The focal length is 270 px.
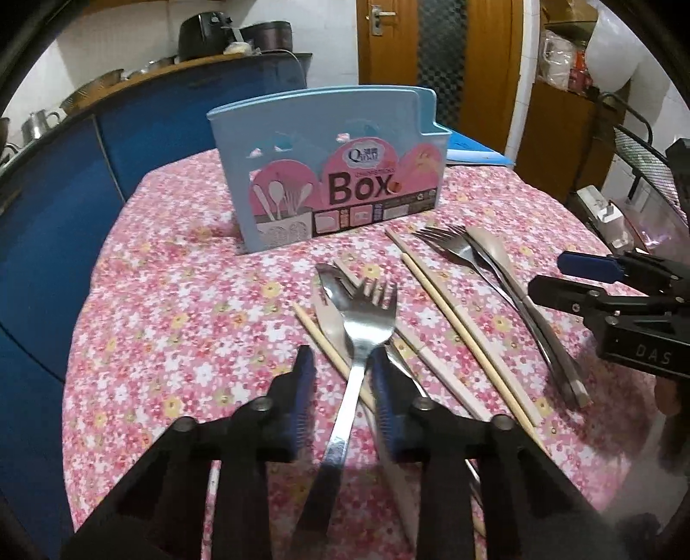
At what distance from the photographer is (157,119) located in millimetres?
411

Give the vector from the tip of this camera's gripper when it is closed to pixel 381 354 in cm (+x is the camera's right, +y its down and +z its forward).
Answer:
(1.7, -0.5, -1.6)

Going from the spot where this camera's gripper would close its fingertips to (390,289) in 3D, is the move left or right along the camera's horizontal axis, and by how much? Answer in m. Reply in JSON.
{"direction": "right", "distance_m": 0.030}

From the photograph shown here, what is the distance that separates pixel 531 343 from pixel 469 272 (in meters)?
0.068

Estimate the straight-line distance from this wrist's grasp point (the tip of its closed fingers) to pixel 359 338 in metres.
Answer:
0.012

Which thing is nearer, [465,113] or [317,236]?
[317,236]

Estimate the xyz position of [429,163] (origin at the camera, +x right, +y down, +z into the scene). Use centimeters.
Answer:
(7.3, -10.5, 19.9)

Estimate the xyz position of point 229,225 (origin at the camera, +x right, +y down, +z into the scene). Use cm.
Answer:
(-10.9, -6.0, 23.2)

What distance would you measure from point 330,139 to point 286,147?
1.14 inches

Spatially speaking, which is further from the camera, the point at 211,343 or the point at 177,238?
the point at 177,238

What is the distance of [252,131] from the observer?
138 mm

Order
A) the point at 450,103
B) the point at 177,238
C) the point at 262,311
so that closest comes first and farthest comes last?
the point at 262,311, the point at 177,238, the point at 450,103

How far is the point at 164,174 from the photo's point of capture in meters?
0.340

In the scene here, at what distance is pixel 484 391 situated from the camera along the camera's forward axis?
12.1cm

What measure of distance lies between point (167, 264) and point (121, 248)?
0.072m

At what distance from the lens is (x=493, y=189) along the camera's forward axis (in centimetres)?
27.9

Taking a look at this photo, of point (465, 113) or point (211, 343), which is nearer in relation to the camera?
point (211, 343)

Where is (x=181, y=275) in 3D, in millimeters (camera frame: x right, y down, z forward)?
(-129, -10, 184)

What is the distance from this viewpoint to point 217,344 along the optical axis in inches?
5.64

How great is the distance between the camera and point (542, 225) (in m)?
0.216

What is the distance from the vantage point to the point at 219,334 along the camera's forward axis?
14.8cm

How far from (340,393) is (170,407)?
98 mm

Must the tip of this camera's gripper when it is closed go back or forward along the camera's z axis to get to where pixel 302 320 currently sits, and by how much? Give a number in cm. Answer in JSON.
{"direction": "forward", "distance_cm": 2.2}

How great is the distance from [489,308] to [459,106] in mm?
1432

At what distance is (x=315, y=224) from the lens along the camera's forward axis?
0.664 ft

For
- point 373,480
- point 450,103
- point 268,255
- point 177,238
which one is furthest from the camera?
point 450,103

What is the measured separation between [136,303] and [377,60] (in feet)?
4.551
